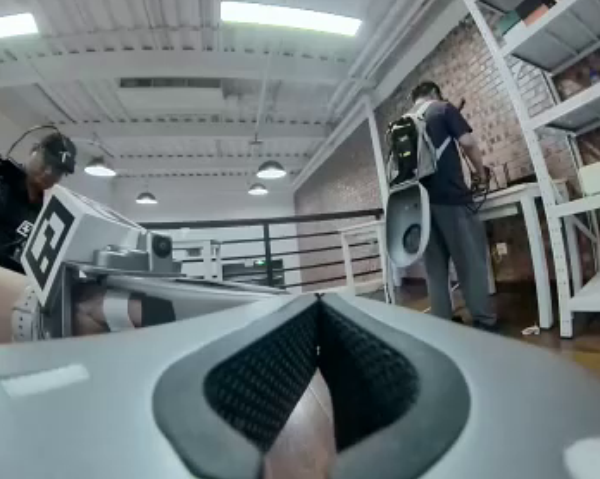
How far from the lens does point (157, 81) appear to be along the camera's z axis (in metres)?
2.593

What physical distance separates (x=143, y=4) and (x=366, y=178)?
10.270ft

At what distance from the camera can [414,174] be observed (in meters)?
1.226

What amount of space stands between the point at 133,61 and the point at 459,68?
124.67 inches

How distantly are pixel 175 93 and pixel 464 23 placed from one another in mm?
3147

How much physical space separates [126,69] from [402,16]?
279.5 centimetres

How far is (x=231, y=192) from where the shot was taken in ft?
15.680

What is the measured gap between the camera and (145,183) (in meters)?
4.501

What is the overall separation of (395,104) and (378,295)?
2.049 metres

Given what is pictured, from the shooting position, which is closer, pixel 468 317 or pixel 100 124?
pixel 468 317

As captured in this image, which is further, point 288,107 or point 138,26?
point 288,107

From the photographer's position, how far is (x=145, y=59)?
2102 millimetres

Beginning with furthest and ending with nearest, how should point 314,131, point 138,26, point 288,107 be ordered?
point 314,131 → point 288,107 → point 138,26

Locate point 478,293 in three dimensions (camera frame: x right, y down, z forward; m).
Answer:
(0.833, 0.298, 1.107)

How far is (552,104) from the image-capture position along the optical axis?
997 mm

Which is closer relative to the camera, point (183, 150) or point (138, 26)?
point (138, 26)

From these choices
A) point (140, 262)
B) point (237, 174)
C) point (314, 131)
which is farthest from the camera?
point (237, 174)

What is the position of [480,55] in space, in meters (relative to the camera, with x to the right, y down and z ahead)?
(1.365, -1.325, 1.362)

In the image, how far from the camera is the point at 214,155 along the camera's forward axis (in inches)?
179.69

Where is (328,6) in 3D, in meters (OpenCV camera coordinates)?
(0.216, -2.093, 1.750)

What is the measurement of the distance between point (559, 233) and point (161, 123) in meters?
4.444

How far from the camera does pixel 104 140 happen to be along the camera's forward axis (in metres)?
3.333

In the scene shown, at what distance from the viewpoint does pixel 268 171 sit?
13.642ft
